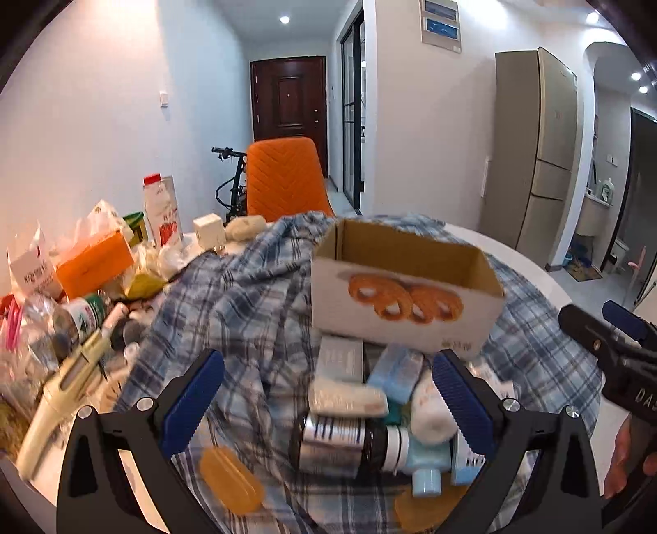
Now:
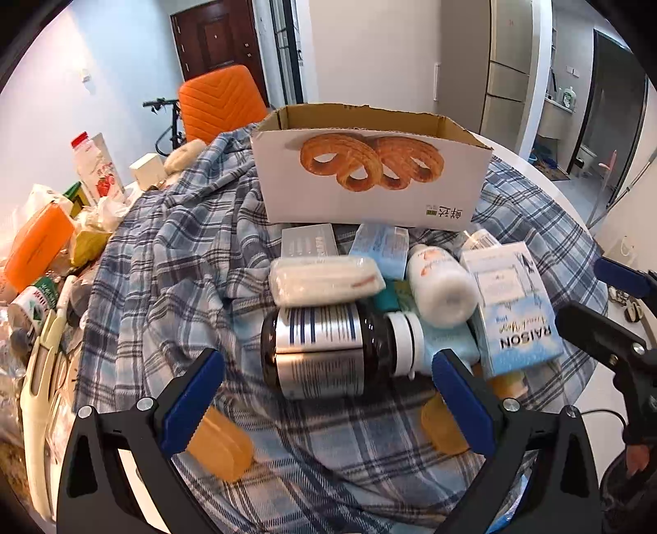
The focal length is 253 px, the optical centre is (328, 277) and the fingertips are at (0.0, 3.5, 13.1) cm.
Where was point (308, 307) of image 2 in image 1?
[332, 416]
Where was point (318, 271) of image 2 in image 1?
[344, 393]
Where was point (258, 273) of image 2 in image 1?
[296, 369]
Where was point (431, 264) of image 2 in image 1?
[428, 397]
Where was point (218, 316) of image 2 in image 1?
[259, 398]
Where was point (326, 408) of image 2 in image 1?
[326, 482]
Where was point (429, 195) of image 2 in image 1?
[447, 332]
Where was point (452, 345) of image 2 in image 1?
[431, 457]
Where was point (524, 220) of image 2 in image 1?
[529, 350]
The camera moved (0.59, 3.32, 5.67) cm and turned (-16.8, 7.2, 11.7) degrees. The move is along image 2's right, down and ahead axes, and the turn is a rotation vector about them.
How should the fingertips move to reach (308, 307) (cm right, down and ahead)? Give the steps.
Match in image 1: (332, 416)
Lens distortion: too large to triangulate
Depth by eye ≈ 13.7 cm
Right of the camera = (x − centre x) × depth / focal length = (308 − 328) × 13.7 / 253 = -1.1 cm
Down from the camera = (y − centre y) × depth / focal length = (307 − 277) × 13.7 / 253 = 1.6 cm
Offset = (right, down, depth) − fingertips = (-1.1, 1.6, 13.7) − (0.0, 3.5, 13.1) = (-1.1, -1.9, 0.6) cm
If I closed now, would that point be between the fingertips? maybe
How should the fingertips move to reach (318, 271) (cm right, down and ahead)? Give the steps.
Match in image 1: (344, 393)
Lens distortion: too large to triangulate
Depth by eye ≈ 12.8 cm
Right of the camera = (x − centre x) × depth / focal length = (318 − 328) × 12.8 / 253 = -0.5 cm
Down from the camera = (y − centre y) × depth / focal length = (271 − 277) × 12.8 / 253 = -0.3 cm
Offset = (right, down, depth) − fingertips = (-0.5, -0.3, 12.8) − (0.0, 3.5, 13.1) = (-0.5, -3.8, -0.3) cm
If I closed now, would that point be between the fingertips? no
